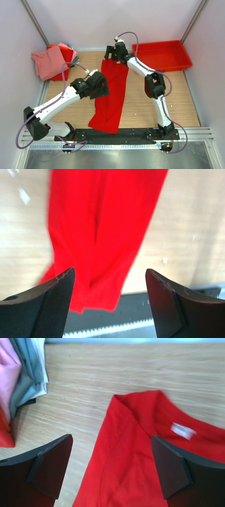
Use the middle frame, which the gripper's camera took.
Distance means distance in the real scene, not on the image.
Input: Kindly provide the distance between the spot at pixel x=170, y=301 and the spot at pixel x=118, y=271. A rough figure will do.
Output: roughly 27 centimeters
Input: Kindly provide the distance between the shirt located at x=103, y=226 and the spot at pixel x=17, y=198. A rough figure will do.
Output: roughly 16 centimeters
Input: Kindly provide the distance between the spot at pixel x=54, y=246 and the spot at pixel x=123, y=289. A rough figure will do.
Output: roughly 20 centimeters
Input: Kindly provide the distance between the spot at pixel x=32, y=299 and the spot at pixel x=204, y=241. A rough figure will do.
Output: roughly 46 centimeters
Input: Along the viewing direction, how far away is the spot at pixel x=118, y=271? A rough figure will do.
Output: roughly 36 centimeters
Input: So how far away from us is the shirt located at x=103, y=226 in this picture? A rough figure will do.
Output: roughly 31 centimeters
